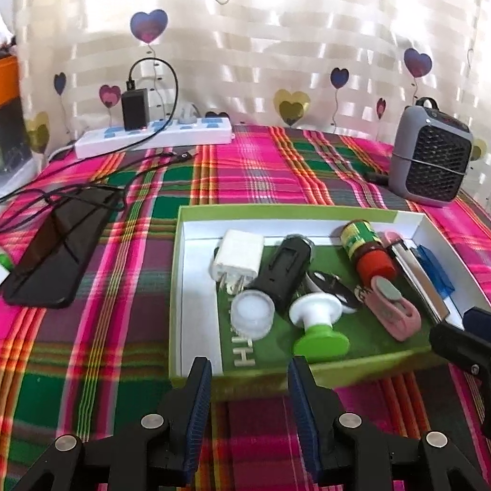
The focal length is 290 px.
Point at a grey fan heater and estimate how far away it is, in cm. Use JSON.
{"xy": [430, 159], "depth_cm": 28.5}
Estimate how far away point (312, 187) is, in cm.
32.5
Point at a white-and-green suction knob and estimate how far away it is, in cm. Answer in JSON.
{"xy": [317, 327], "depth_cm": 16.2}
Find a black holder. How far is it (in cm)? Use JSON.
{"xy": [286, 271], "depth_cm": 19.8}
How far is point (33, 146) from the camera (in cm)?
34.3
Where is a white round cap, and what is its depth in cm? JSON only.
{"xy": [252, 309], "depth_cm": 17.9}
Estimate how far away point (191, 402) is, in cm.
8.8
